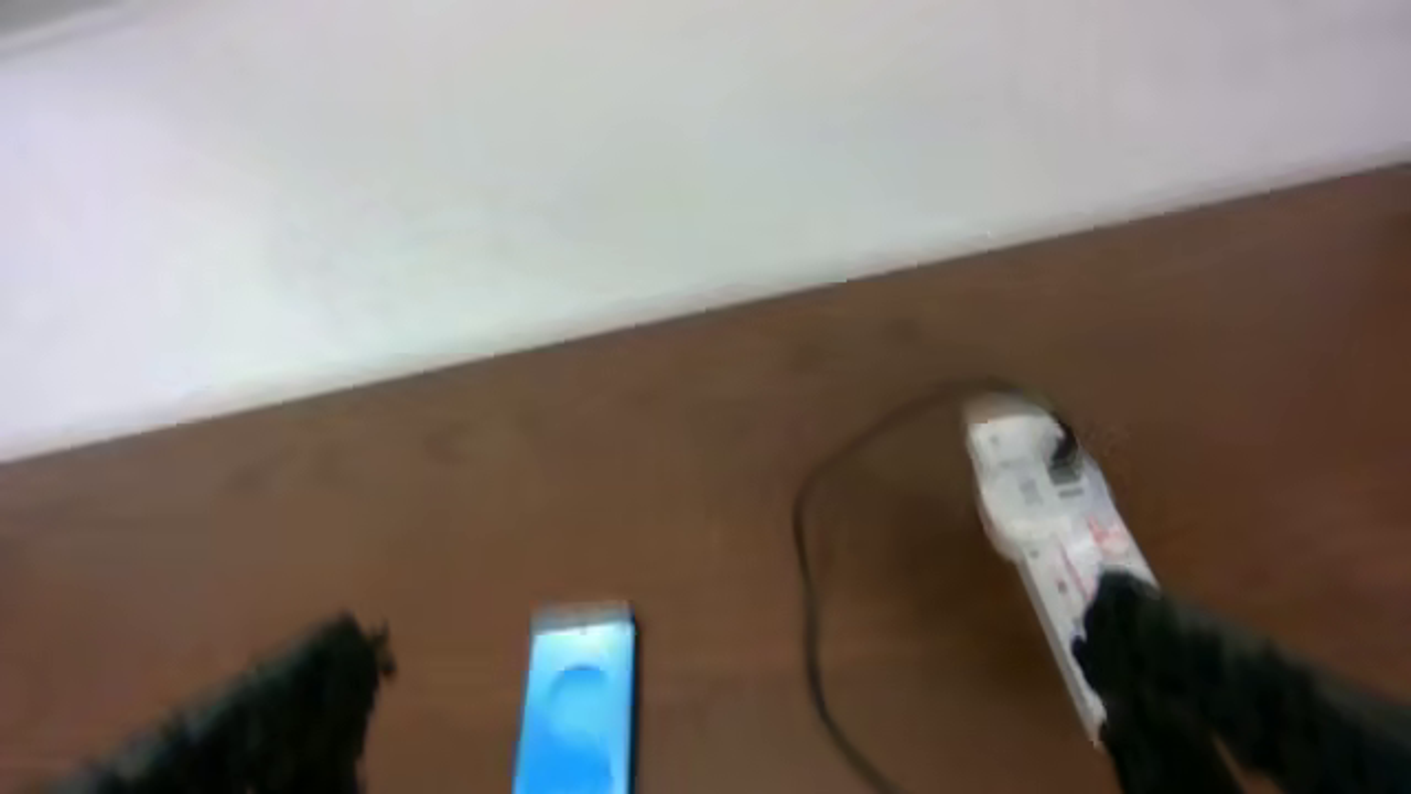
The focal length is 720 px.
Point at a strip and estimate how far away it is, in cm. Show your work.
Pixel: (1037, 530)
Opposite edges: (1024, 580), (1127, 529)
Size in pixels = √((1127 - 1024)² + (580 - 529)²) = 115 px
Actual size ≈ 6.9 cm
Distance = focal length · actual size / size in pixels = 720 · 6.9 / 115 = 43.2 cm
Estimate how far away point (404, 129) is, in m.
0.53
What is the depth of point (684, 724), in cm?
42.3
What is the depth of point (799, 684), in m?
0.42
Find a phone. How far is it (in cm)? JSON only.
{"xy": [578, 700], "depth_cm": 43.9}
